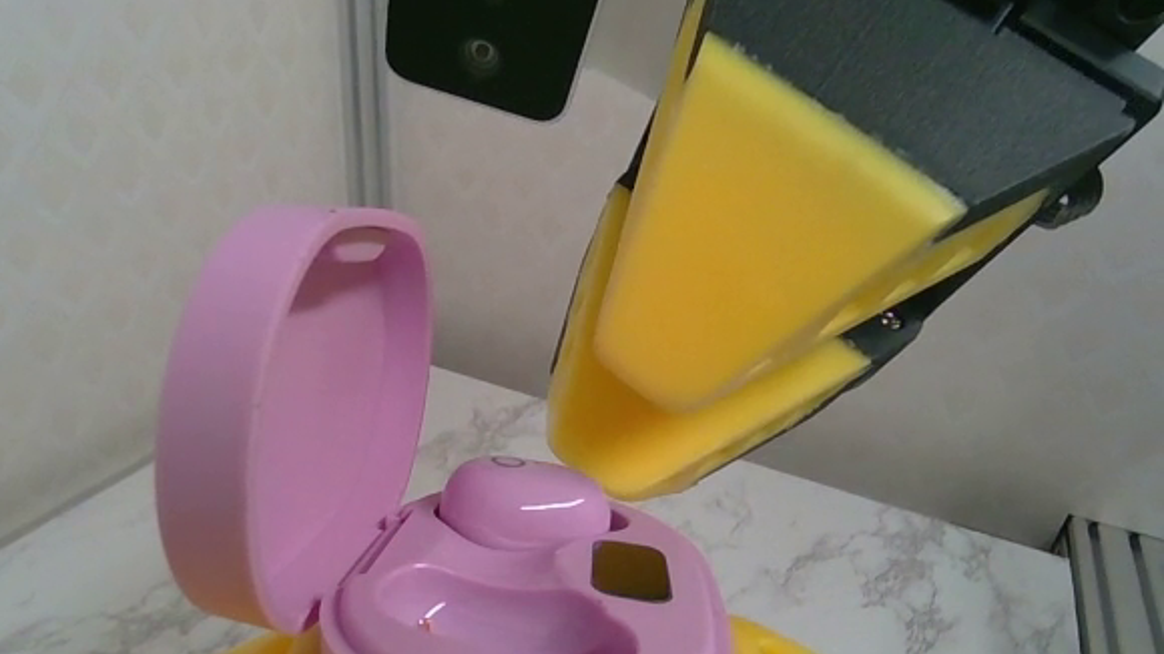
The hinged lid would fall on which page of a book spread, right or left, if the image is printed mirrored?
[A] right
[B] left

A

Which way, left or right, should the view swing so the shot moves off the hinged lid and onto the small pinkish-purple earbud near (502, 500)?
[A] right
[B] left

A

